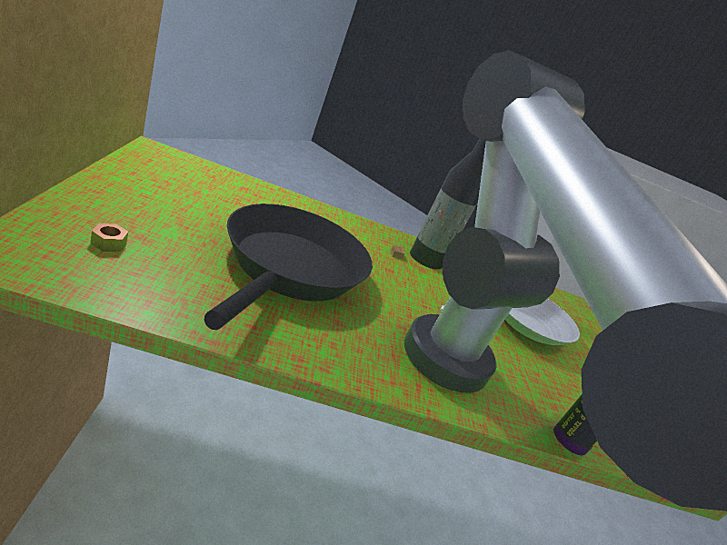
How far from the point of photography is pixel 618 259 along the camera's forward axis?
0.333 m

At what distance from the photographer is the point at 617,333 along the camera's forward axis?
0.273 meters

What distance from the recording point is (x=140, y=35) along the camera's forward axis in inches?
32.55

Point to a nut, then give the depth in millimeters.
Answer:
(109, 237), 627 millimeters

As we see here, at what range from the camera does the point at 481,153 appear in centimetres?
87.1

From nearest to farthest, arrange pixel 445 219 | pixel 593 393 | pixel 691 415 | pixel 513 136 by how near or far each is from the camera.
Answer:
pixel 691 415 → pixel 593 393 → pixel 513 136 → pixel 445 219

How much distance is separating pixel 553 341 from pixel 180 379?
46.19 inches

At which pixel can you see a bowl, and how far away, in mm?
(544,323), 935 mm

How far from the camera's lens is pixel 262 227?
0.823 meters

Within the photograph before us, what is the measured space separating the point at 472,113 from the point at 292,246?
0.373 m

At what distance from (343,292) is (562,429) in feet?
1.189

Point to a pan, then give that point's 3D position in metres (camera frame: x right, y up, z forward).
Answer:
[290, 255], at (-0.122, 0.028, 0.794)

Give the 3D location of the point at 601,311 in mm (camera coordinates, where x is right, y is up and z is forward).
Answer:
(168, -27, 337)

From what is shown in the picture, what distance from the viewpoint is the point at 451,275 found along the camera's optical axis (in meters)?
0.633

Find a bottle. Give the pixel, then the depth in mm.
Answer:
(450, 209), 905 mm

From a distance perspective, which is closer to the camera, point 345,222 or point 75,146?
point 75,146

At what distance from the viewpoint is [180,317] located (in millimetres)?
582

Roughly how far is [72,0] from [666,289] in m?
0.734

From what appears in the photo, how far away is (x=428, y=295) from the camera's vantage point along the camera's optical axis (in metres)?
0.867

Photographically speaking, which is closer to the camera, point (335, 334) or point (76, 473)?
point (335, 334)

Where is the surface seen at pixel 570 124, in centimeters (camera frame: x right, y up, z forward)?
(20.6, 14.7, 47.5)
